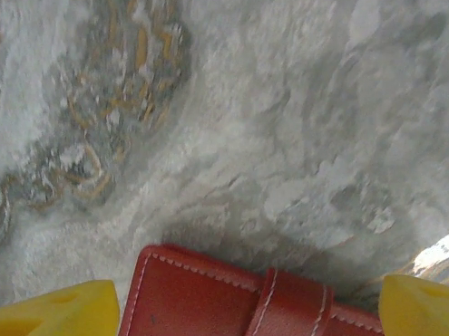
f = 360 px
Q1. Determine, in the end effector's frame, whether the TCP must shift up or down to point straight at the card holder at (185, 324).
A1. Down.

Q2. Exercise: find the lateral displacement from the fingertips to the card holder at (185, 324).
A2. Left 2.1 cm.

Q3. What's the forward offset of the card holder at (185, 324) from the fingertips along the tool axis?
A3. About 1.6 cm.

